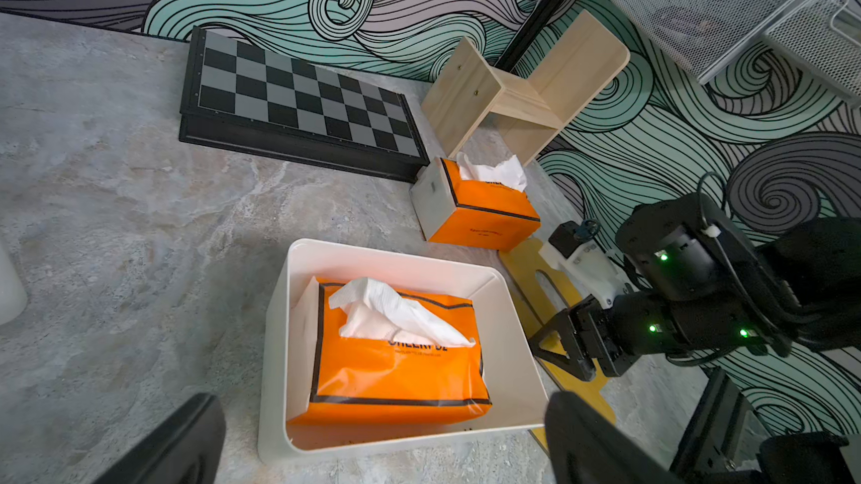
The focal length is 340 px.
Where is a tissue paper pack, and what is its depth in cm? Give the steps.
Pixel: (395, 378)
Edge pixels: (388, 294), (388, 422)
Size in the image = 422 - 294 = 128 px
Real size ≈ 8.9 cm
Depth = focal length × real size / size in the image = 340 × 8.9 / 128 = 23.6 cm
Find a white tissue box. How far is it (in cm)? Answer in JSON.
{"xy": [314, 258], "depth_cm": 26.8}
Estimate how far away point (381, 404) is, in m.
0.241
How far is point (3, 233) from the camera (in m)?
0.250
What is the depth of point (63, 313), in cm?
24.0
